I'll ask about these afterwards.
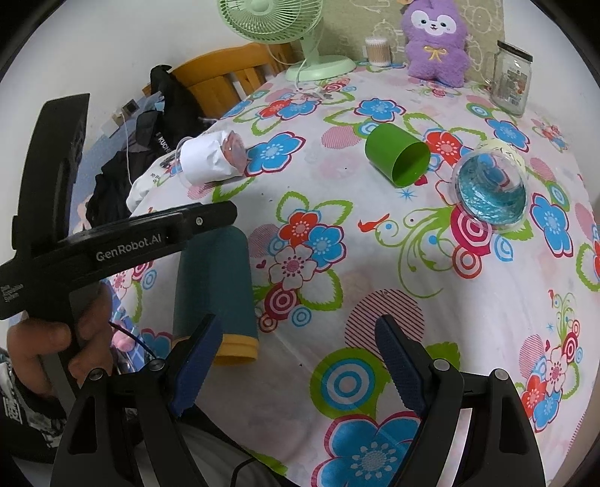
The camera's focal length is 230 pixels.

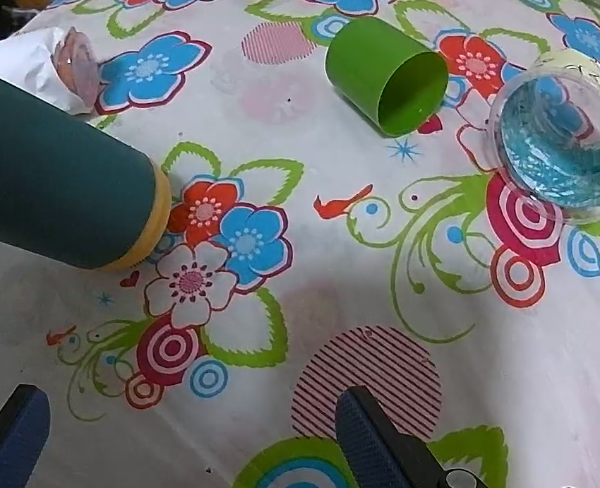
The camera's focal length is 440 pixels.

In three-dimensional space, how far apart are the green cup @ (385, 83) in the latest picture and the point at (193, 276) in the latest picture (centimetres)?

roughly 13.0 cm

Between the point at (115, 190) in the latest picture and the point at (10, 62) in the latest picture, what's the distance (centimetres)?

They're about 15.2 cm apart.

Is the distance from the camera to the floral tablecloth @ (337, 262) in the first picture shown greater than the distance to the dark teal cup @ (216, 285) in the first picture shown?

yes

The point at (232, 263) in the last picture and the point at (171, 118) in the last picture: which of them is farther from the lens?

The more distant is the point at (171, 118) in the last picture.

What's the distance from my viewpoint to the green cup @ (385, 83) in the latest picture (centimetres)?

Roughly 19.7 cm.

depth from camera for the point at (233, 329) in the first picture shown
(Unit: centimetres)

Approximately 13.7 cm.

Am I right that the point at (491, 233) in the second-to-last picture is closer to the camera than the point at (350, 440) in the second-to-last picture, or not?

no

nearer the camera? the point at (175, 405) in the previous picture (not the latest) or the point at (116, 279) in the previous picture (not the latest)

Should be the point at (175, 405) in the previous picture (not the latest).

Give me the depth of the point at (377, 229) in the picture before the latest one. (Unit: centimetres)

That's 19.6 cm.

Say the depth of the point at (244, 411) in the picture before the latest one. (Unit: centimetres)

15.4 cm from the camera.

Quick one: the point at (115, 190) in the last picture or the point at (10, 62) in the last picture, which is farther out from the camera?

Farther: the point at (10, 62) in the last picture

